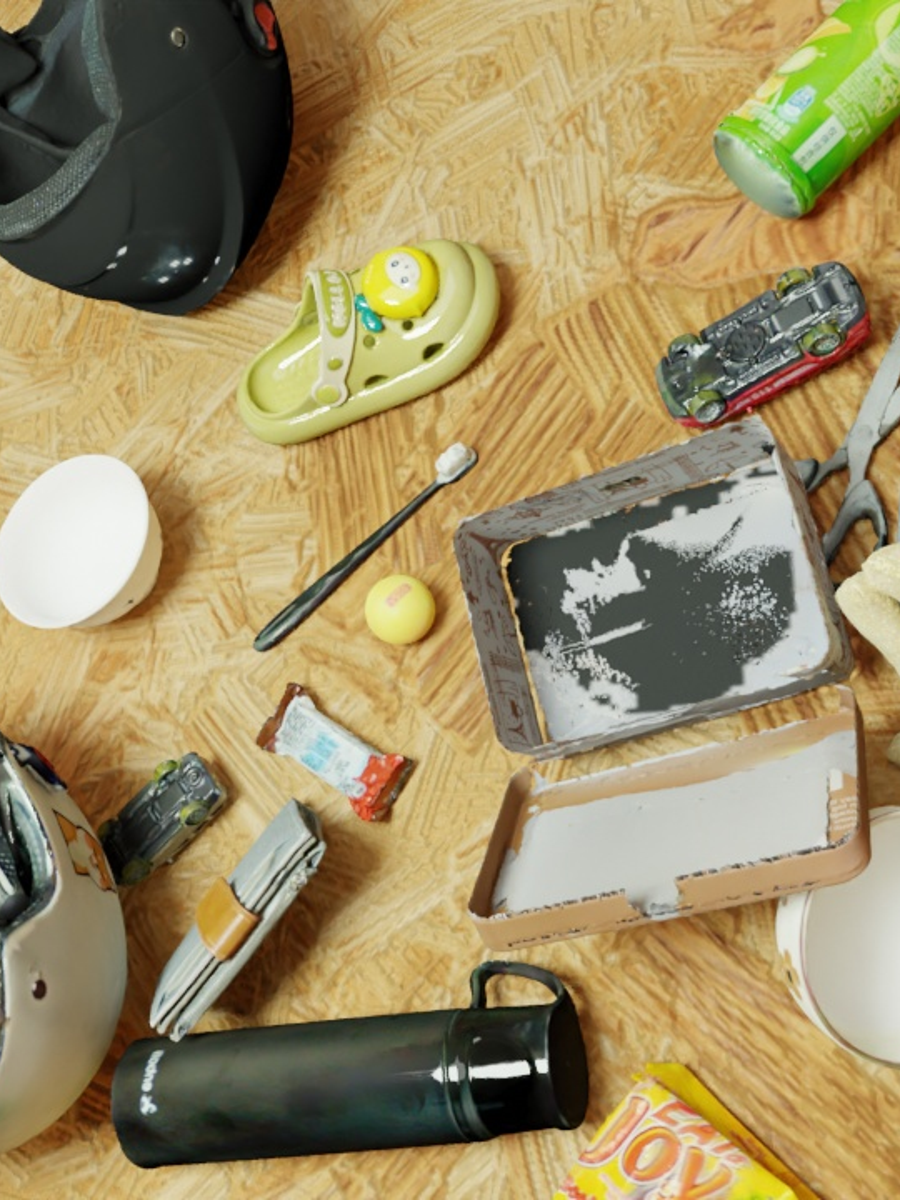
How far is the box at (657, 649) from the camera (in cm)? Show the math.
Opposite edges: (671, 446), (667, 920)
Actual size ≈ 23.0 cm
Size in pixels = √((671 - 667)² + (920 - 446)²) = 474 px
Focal length ≈ 1530 px
Distance from the camera = focal length · actual size / size in pixels = 1530 · 23.0 / 474 = 74.2 cm
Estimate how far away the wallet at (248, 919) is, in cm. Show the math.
Opposite edges: (313, 813), (151, 1028)
Actual size ≈ 14.6 cm
Size in pixels = √((313 - 151)² + (1028 - 813)²) = 269 px
Distance from the camera = focal length · actual size / size in pixels = 1530 · 14.6 / 269 = 83.0 cm
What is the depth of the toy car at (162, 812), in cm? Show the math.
Opposite edges: (210, 768), (111, 870)
Actual size ≈ 8.4 cm
Size in pixels = √((210 - 111)² + (870 - 768)²) = 142 px
Distance from the camera = focal length · actual size / size in pixels = 1530 · 8.4 / 142 = 90.5 cm
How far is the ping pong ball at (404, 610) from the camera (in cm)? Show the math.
Opposite edges: (363, 609), (436, 609)
Actual size ≈ 4.2 cm
Size in pixels = 436 - 363 = 73 px
Distance from the camera = focal length · actual size / size in pixels = 1530 · 4.2 / 73 = 88.0 cm
